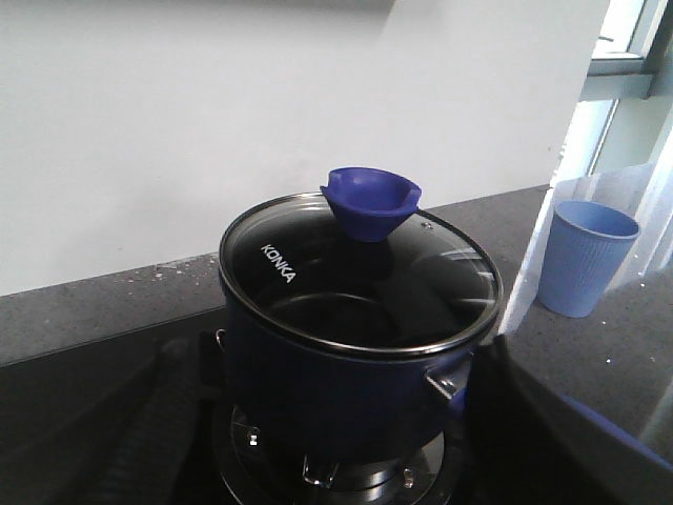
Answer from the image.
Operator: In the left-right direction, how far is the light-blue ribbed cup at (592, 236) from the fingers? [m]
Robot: Approximately 0.244 m right.
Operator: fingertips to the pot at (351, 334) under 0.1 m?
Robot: no
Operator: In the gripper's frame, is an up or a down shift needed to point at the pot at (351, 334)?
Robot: Move down.
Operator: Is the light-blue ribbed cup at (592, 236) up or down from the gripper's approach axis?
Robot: Shift down.
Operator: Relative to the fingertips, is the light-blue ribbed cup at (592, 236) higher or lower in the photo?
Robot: The light-blue ribbed cup at (592, 236) is higher in the photo.
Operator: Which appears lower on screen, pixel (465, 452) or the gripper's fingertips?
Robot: In the shot, pixel (465, 452) appears lower than the gripper's fingertips.
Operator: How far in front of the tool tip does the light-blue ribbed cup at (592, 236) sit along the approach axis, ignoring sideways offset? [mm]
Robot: Estimated 356 mm.
